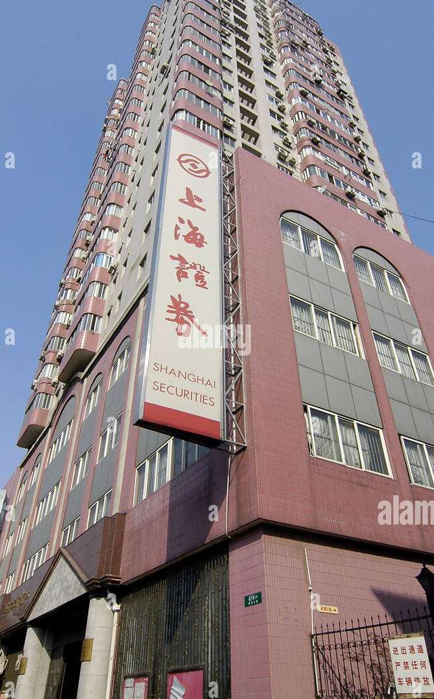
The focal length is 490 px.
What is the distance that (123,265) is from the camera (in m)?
31.5

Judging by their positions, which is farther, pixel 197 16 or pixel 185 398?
pixel 197 16

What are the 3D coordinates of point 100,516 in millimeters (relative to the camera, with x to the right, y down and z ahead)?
(-5036, 7199, 20756)

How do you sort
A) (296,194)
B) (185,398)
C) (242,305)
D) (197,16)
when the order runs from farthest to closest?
(197,16), (296,194), (242,305), (185,398)

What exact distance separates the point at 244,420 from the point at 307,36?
56656 mm

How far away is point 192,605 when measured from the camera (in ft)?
42.5

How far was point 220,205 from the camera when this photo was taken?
60.1 feet

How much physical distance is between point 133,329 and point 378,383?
11394 millimetres

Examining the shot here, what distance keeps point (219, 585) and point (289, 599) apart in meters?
2.09

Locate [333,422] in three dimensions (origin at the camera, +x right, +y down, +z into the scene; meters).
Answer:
(3.61, 2.26, 15.08)

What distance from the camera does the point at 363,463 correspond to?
14.8 metres

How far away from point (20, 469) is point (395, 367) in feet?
108

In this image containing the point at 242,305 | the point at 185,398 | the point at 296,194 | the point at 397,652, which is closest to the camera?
the point at 397,652

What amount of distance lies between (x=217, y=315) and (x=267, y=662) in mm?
9121

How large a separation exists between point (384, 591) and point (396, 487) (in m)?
3.24

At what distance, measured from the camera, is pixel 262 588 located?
419 inches

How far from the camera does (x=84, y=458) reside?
982 inches

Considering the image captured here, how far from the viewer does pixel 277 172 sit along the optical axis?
845 inches

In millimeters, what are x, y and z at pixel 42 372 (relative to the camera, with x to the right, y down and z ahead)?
(-14640, 1933, 40902)

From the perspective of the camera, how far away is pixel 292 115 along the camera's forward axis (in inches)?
1676

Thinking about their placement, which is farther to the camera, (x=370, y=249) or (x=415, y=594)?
(x=370, y=249)

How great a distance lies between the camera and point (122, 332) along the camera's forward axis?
2465 cm

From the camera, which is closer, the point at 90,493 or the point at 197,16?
the point at 90,493
